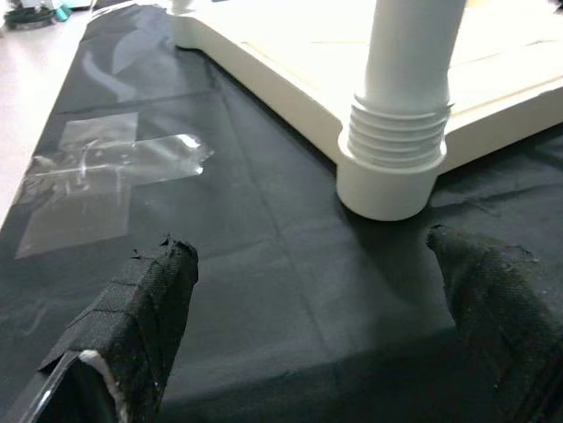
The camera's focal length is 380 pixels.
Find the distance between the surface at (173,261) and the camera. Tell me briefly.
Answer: Looks like 3.4 inches.
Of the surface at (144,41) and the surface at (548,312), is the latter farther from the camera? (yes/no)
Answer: no
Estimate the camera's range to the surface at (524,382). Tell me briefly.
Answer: 2.7 inches or so.
